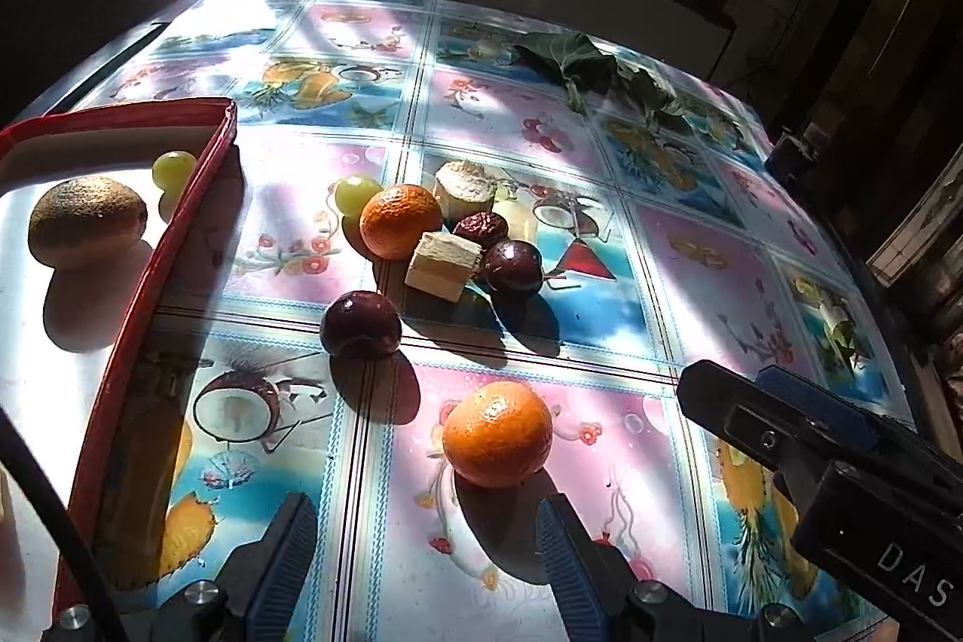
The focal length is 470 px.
<question>Before the grasp: does the dark plum at pixel (362, 325) fit within a 0.073 m grip aperture? (Y/N)</question>
<answer>Y</answer>
<question>Hey, which is nearer the camera, the dark plum at pixel (362, 325) or the green grape at pixel (354, 192)?</question>
<answer>the dark plum</answer>
<question>Distance from the dark plum at pixel (362, 325) to the green grape at pixel (354, 192)? Roughly is fine.</question>
<answer>0.08 m</answer>
